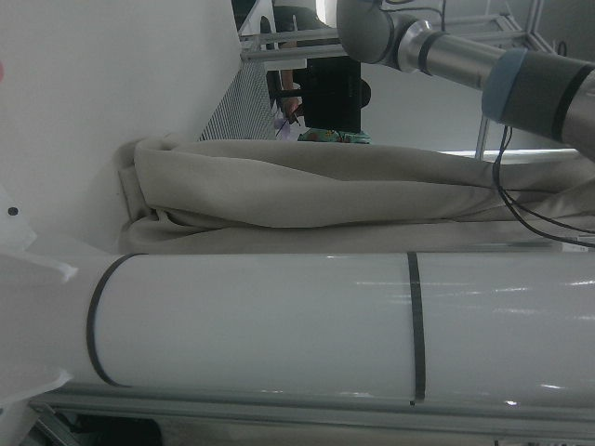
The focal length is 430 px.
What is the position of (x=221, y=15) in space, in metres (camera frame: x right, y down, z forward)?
(-0.231, -0.610, 1.272)

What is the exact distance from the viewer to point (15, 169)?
1.689 feet

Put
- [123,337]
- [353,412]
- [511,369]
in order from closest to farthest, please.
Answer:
[511,369]
[123,337]
[353,412]

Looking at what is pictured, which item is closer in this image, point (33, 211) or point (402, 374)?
point (402, 374)

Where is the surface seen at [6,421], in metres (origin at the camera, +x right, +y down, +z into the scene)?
(-0.341, 0.233, 0.491)

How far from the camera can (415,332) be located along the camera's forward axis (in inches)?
12.26

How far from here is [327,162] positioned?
77.0 centimetres

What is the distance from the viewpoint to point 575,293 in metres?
0.31

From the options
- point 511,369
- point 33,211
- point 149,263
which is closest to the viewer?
point 511,369

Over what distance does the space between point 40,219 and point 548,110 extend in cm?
70.9

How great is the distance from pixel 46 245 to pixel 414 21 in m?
0.83

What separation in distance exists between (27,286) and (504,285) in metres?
0.39

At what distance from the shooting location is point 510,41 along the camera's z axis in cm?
131.8

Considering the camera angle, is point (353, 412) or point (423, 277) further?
point (353, 412)

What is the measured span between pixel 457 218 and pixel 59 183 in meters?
0.63

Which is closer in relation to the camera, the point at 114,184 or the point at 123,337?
the point at 123,337

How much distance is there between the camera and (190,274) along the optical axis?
0.37 metres

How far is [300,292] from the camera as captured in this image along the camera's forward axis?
1.119 feet

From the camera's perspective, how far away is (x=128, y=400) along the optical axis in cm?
52.1

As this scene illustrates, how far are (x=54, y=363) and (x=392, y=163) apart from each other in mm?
586

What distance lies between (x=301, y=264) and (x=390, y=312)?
8.7 cm

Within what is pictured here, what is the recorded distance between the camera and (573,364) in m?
0.29

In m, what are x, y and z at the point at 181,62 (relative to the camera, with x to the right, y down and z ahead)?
(-0.273, -0.367, 0.995)
